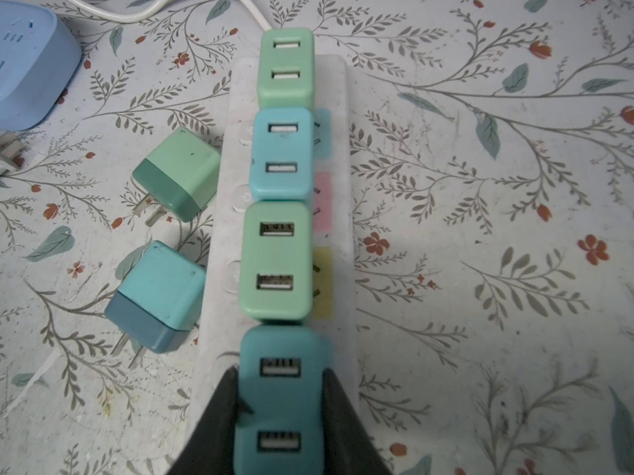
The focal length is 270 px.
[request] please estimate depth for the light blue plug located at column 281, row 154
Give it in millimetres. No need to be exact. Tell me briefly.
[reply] Approximately 105 mm.
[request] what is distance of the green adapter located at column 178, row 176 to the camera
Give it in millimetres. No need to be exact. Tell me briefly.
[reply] Looks like 152 mm.
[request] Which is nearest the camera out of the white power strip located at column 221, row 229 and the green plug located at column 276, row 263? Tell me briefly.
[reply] That would be the green plug.
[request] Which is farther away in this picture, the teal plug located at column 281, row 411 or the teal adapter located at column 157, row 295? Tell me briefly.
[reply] I think the teal adapter.
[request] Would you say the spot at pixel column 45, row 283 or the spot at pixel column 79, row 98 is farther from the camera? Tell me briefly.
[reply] The spot at pixel column 79, row 98 is further away.
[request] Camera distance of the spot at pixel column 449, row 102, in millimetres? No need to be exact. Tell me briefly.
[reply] Roughly 212 mm.
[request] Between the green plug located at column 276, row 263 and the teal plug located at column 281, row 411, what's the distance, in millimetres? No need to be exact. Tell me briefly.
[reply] I'd say 42 mm.
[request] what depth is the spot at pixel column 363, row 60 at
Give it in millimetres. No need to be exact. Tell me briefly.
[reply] Close to 220 mm.
